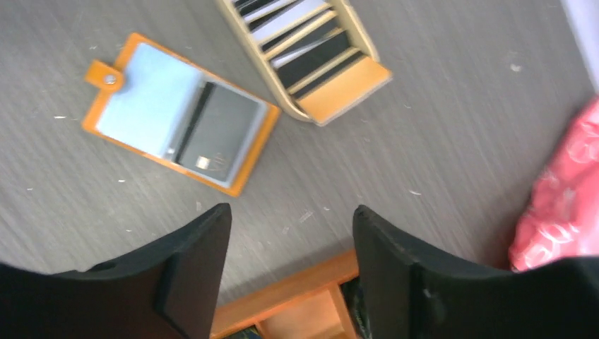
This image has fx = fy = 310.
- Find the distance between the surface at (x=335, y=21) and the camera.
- From the viewpoint of this photo, the surface at (x=335, y=21) is 30.0 cm away.
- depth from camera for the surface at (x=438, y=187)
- From the lens, the surface at (x=438, y=187) is about 37.1 cm away.
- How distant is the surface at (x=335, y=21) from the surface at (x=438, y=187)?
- The real-world distance between the surface at (x=438, y=187) and the surface at (x=335, y=21) is approximately 22.6 cm.
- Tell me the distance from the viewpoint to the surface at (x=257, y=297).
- The surface at (x=257, y=297) lies at roughly 31.5 cm from the camera.
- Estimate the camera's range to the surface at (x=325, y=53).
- The depth of the surface at (x=325, y=53) is 30.1 cm.
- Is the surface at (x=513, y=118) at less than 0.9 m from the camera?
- yep
